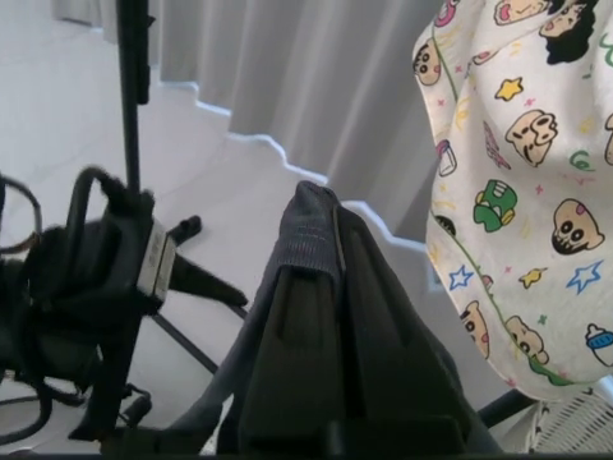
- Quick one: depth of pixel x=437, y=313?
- It's 1.137 m away.
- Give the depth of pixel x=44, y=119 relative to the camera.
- 1.228 m from the camera.
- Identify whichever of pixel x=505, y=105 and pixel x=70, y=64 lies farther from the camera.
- Pixel x=70, y=64 is deeper.
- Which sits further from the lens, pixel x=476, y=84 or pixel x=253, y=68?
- Pixel x=253, y=68 is further away.
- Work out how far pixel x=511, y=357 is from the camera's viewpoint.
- 0.345 m or so.
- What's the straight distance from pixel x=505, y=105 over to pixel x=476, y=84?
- Roughly 0.047 m in a straight line.
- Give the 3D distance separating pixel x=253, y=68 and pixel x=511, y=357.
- Somewhere around 1.146 m.
